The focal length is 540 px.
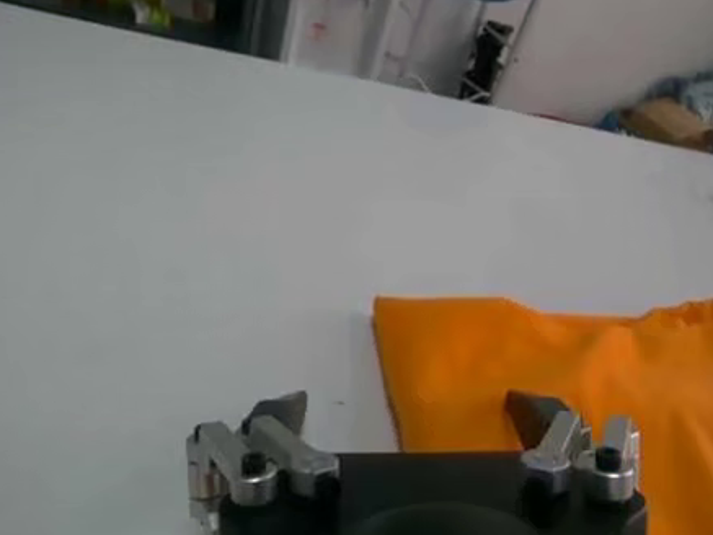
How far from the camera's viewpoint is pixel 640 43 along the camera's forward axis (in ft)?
7.041

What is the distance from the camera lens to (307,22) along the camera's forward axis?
4.731 feet

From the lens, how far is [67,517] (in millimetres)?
182

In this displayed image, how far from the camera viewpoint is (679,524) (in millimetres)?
250

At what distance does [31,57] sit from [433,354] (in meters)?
0.378

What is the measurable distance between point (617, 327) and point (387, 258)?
15.0 centimetres

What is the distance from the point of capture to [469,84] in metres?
1.954

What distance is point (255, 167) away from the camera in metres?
0.388

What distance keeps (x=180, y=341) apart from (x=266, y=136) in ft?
0.734

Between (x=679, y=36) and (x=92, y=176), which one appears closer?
(x=92, y=176)

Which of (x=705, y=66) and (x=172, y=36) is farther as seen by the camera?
(x=705, y=66)

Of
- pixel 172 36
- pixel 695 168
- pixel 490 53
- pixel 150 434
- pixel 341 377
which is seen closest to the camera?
pixel 150 434

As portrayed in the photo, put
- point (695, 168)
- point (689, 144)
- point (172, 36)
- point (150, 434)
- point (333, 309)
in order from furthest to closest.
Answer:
point (689, 144) → point (172, 36) → point (695, 168) → point (333, 309) → point (150, 434)

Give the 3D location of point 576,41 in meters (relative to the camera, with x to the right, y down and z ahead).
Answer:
(0.872, -0.893, 2.074)

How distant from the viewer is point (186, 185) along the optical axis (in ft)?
1.139

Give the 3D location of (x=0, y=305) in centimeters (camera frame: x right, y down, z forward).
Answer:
(-15.4, 1.7, 24.0)

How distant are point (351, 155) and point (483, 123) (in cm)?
22.3

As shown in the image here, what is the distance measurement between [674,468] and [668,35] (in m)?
2.450

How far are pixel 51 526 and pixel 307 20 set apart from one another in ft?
4.793

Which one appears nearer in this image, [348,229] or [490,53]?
[348,229]

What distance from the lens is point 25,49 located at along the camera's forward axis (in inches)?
16.82

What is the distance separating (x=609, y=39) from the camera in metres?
2.103

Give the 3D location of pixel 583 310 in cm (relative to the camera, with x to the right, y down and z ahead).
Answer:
(15.6, 3.0, 35.9)
